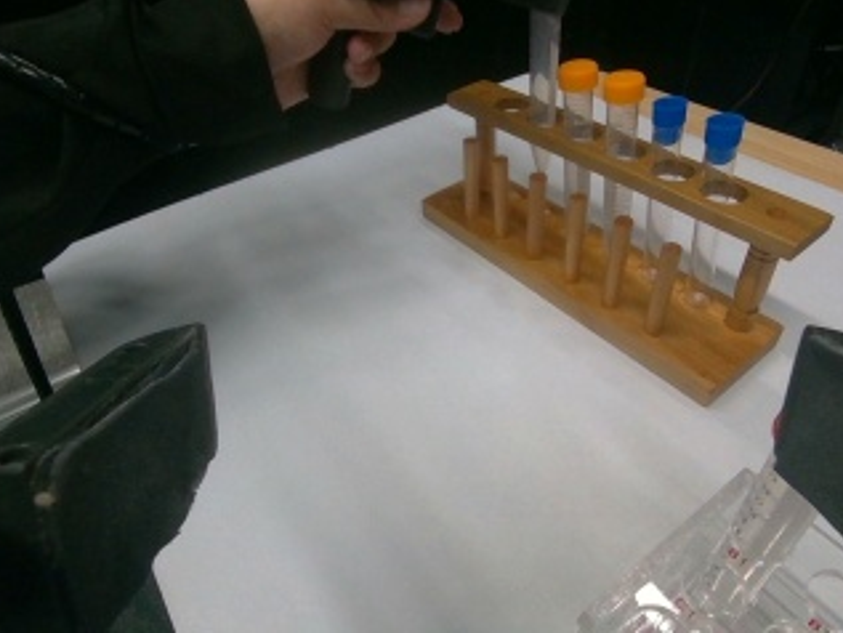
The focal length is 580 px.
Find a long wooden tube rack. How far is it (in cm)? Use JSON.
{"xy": [700, 344], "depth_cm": 30.5}
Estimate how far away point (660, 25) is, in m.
1.532
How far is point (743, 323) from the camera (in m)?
0.305
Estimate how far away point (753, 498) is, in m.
0.164
